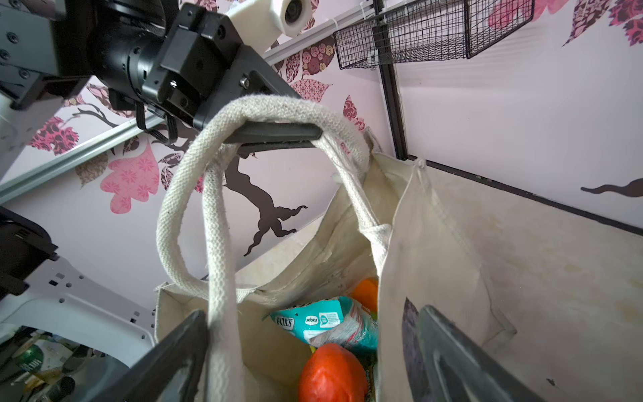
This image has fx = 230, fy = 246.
The depth of the surface at (298, 201) is 0.750 metres.
The range offset of the surface at (554, 66) beyond the surface at (193, 351) is 0.317 metres.
The distance of the surface at (56, 219) from the surface at (193, 351) is about 0.695 metres.
Comparing the surface at (284, 109) with the surface at (550, 348), the object at greater depth is the surface at (550, 348).
Seen from the camera, the surface at (326, 52) lies at a depth of 0.628 metres.
As far as I can tell, the surface at (56, 219) is 0.514 metres from the camera.
